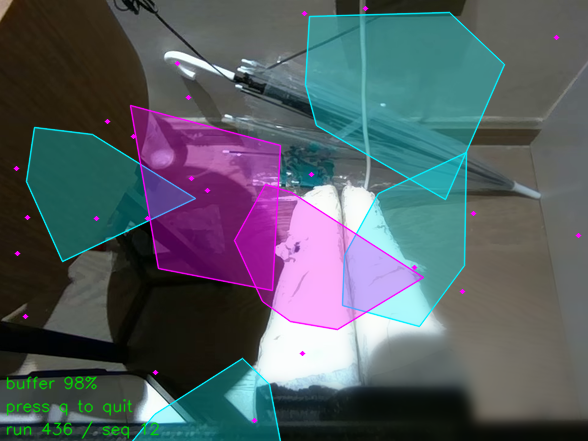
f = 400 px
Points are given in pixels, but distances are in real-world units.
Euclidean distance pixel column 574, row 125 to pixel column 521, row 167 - 0.15 m.
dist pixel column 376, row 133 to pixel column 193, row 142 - 0.43 m.
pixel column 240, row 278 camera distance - 0.77 m.
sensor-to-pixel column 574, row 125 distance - 0.64 m.
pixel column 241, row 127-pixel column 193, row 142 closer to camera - Pixel column 241, row 127.
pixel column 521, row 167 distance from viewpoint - 0.78 m.
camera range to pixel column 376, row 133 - 0.66 m.
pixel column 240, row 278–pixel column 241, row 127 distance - 0.29 m.
